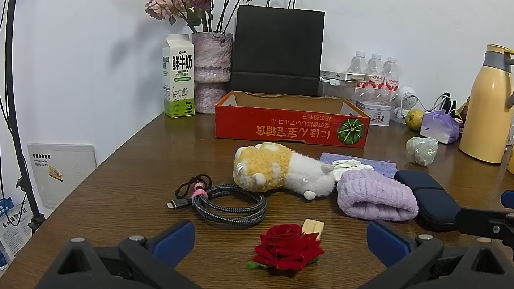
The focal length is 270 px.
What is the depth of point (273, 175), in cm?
32.2
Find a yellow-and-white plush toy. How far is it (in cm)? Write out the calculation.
Position in the image: (267, 166)
Opposite edges: (234, 162), (333, 177)
Apparent size = √((333 - 234)² + (177 - 162)²) = 100 px
True size ≈ 12.7 cm
Distance from the camera = focal length · true size / apparent size = 270 · 12.7 / 100 = 34.3 cm
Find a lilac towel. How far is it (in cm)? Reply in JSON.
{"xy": [368, 195], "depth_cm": 29.5}
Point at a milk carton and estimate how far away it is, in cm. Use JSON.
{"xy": [178, 50], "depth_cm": 64.0}
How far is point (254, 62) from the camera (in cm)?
72.7
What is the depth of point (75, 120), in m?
0.813
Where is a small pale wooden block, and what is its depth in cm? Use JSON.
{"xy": [311, 226], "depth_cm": 27.7}
